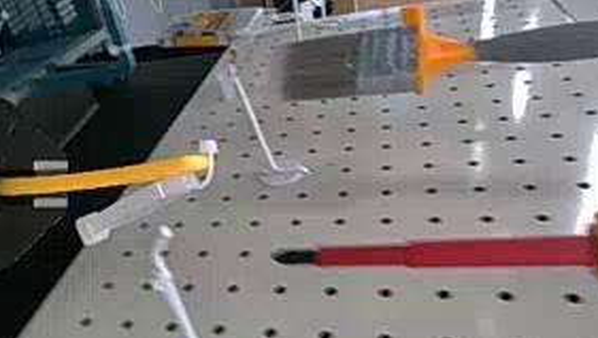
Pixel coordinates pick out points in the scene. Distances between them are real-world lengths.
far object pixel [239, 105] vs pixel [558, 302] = pixel [239, 105]
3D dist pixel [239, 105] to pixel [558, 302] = 13.3 inches
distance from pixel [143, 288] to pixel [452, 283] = 7.1 inches
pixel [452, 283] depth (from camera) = 9.7 inches
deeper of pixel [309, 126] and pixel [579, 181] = pixel [309, 126]
